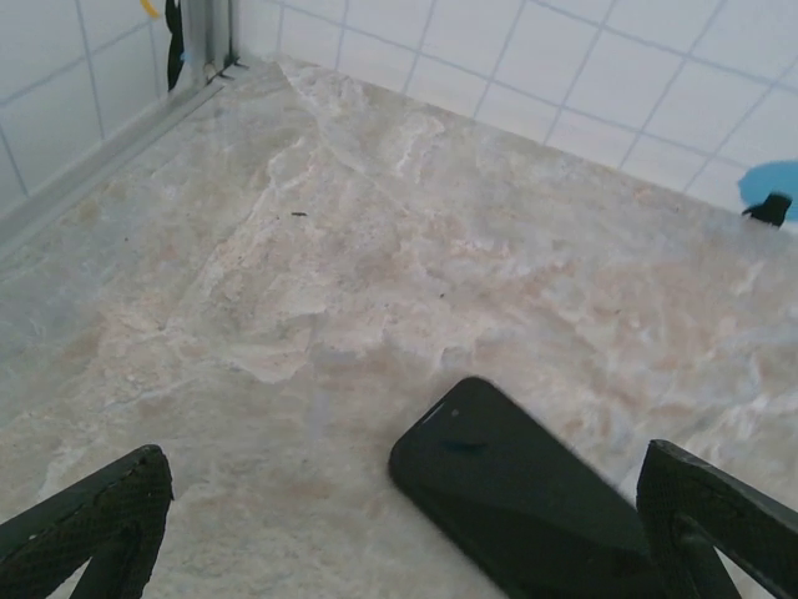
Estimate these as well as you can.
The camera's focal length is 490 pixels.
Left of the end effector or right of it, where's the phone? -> Right.
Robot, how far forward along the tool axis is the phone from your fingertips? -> About 7.9 cm.
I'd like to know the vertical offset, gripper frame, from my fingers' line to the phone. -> Down by 10.5 cm.
